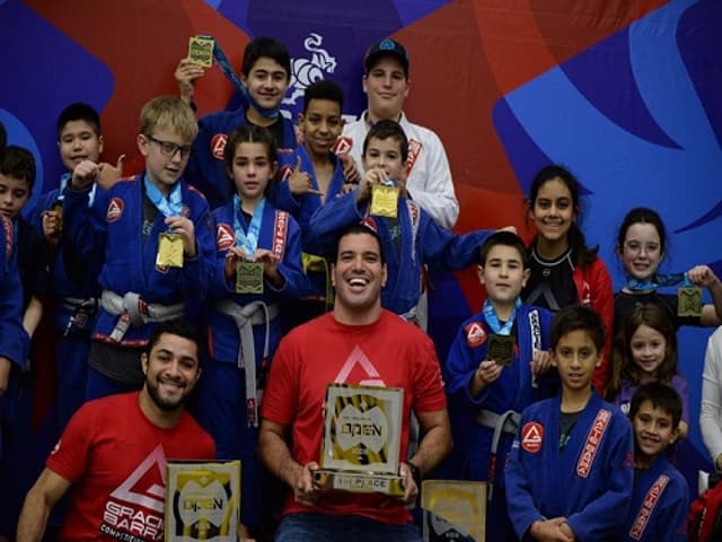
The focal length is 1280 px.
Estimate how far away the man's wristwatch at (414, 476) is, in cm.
505.1
